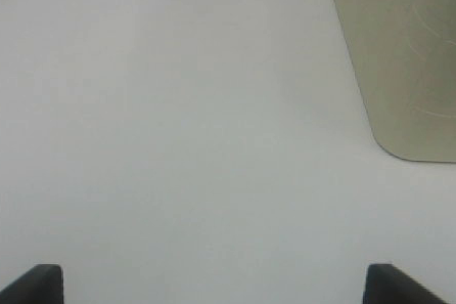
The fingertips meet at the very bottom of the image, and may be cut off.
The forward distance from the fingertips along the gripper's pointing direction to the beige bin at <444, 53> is 274 millimeters.
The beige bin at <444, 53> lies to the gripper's right.
